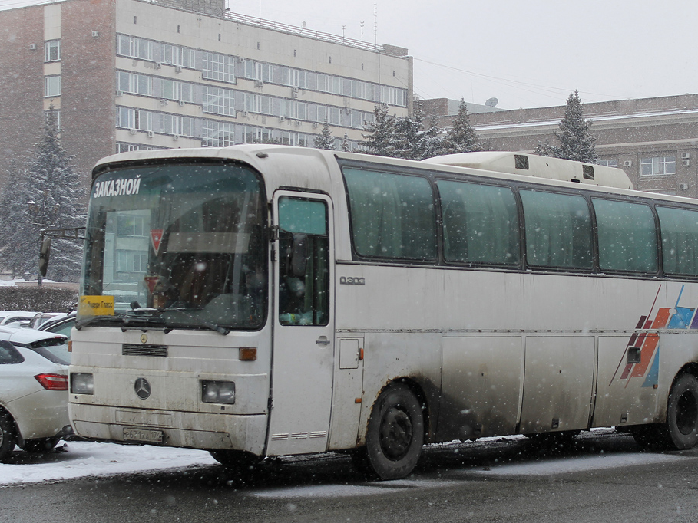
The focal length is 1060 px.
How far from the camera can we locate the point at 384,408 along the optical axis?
10.6 meters

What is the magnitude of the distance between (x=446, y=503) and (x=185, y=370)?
2.59 meters

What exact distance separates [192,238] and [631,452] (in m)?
7.35

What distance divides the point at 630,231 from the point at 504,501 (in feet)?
18.5

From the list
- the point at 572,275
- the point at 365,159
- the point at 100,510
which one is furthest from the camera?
the point at 572,275

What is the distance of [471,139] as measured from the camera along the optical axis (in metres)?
59.1

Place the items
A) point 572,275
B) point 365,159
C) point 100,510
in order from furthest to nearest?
point 572,275, point 365,159, point 100,510

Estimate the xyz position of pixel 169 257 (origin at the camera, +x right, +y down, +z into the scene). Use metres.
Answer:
(-1.64, -0.04, 9.76)

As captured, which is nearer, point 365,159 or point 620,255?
point 365,159

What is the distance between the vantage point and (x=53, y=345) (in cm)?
1288

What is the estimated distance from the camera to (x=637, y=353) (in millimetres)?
13840

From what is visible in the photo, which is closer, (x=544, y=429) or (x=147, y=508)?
(x=147, y=508)

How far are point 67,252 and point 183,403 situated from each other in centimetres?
6130

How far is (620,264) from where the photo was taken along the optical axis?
13.6 m

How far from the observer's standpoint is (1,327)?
507 inches

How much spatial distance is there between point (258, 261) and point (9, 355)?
4.13 m

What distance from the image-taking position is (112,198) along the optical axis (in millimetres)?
10489

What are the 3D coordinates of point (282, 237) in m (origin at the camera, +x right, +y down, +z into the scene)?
(-0.61, -0.22, 9.67)

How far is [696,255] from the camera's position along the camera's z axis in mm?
14771

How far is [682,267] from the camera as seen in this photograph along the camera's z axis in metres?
14.5

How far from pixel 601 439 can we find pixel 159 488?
8257 mm

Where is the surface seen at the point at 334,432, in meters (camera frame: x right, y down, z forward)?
(-0.14, 1.62, 10.05)

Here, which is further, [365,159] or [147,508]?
[365,159]
